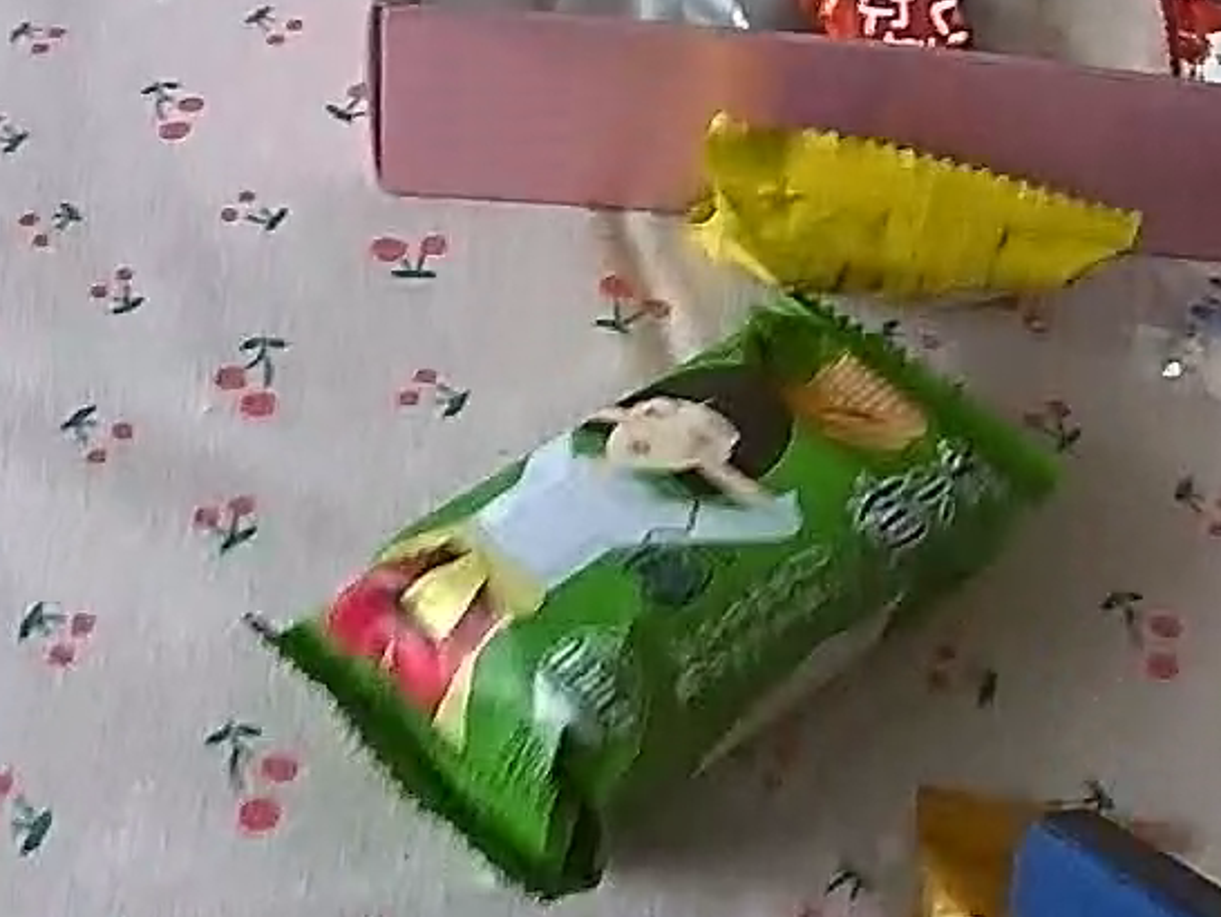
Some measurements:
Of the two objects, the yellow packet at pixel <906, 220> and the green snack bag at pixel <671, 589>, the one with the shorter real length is the yellow packet.
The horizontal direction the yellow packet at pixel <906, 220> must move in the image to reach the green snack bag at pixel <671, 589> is left.
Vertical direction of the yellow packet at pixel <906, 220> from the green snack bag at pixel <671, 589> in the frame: up
